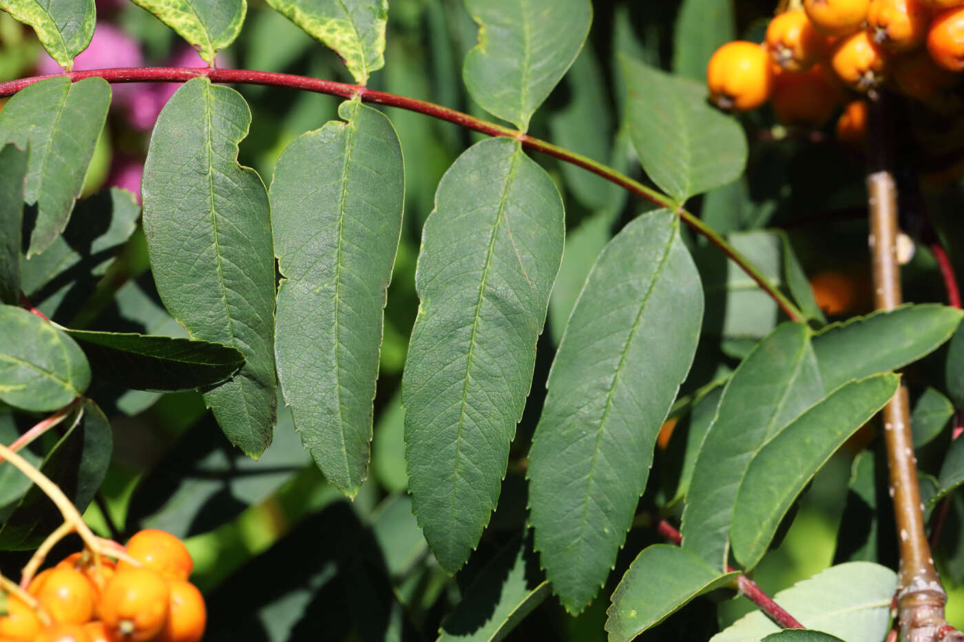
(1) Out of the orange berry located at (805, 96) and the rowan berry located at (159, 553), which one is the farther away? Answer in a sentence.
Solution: Of the orange berry located at (805, 96) and the rowan berry located at (159, 553), the more remote from the camera is the orange berry.
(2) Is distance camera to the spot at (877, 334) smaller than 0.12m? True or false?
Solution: false
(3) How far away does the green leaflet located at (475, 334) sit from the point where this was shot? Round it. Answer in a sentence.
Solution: In camera coordinates, the green leaflet located at (475, 334) has a depth of 0.15m.
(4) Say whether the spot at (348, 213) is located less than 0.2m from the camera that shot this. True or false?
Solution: true
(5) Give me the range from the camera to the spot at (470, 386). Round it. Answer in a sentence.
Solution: Looking through the camera, the spot at (470, 386) is about 0.15m away.
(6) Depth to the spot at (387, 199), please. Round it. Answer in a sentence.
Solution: The z-distance from the camera to the spot at (387, 199) is 0.16m.
